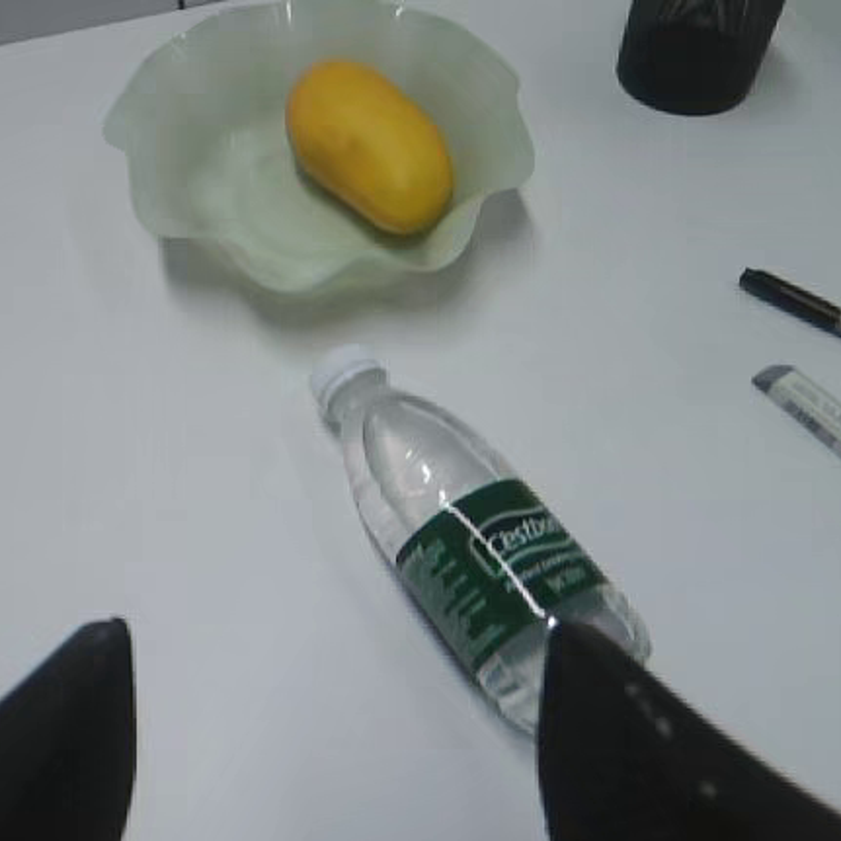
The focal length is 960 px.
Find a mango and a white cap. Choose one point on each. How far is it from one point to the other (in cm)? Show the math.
Mango: at (365, 145), depth: about 46.9 cm
White cap: at (344, 361), depth: about 41.3 cm
Gap in the image plane: about 11.0 cm
Depth gap = 46.9 - 41.3 = 5.6 cm
Straight-line distance = sqrt(gap in the image plane^2 + depth gap^2) = sqrt(11.0^2 + 5.6^2) = 12.3 cm
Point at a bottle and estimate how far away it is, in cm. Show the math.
Location: (488, 560)
Edges: (401, 574), (520, 480)
Span in the image = sqrt((520 - 401)^2 + (574 - 480)^2) = 152 px
Physical span: about 5.8 cm
Depth = focal length * physical span / span in the image = 960 * 5.8 / 152 = 36.6 cm
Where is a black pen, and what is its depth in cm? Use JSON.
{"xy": [761, 283], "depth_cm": 46.2}
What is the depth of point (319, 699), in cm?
36.8
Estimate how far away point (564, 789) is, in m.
0.11
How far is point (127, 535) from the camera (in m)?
0.41
